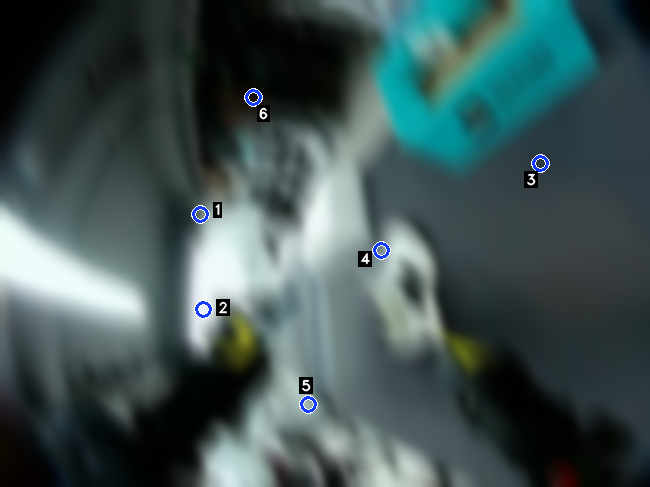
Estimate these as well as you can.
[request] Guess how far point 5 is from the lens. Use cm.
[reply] 214 cm.
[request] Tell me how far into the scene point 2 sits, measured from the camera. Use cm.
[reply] 438 cm.
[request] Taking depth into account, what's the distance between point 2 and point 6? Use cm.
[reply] 414 cm.
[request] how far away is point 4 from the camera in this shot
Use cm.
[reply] 68 cm.
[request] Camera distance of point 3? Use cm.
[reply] 23 cm.
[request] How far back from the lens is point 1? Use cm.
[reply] 493 cm.
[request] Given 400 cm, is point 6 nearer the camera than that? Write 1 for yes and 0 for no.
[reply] 1
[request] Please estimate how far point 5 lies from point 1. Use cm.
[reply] 462 cm.
